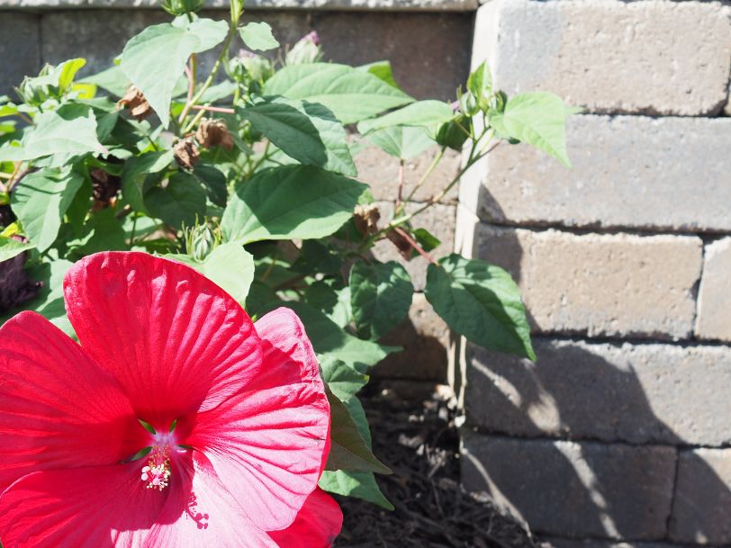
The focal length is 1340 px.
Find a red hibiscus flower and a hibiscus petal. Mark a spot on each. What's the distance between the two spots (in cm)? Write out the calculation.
Red hibiscus flower: at (148, 453), depth ≈ 86.9 cm
Hibiscus petal: at (271, 426), depth ≈ 79.8 cm
Gap across the image ≈ 7.8 cm
Depth gap = 86.9 - 79.8 = 7.1 cm
Straight-line distance = √(gap across the image² + depth gap²) = √(7.8² + 7.1²) = 10.5 cm
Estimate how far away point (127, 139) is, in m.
1.02
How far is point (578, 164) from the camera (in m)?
1.25
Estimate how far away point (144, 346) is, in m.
0.81
